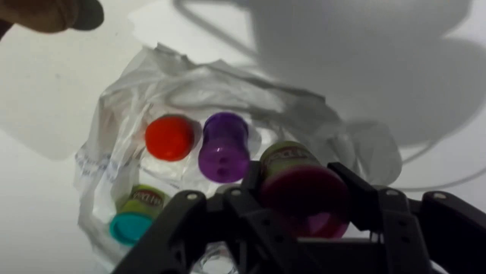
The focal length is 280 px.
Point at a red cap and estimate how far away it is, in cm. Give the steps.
Position in the image: (169, 132)
Opposite edges: (145, 138), (193, 138)
Apparent size = 193 - 145 = 48 px
Physical size ≈ 4.3 cm
Depth = focal length × physical size / apparent size = 280 × 4.3 / 48 = 25.1 cm
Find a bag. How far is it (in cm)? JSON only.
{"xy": [164, 86], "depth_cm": 24.4}
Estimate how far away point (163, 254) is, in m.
0.087
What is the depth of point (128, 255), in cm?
8.6
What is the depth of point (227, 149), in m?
0.230
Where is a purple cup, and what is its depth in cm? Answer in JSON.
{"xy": [223, 159], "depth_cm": 23.3}
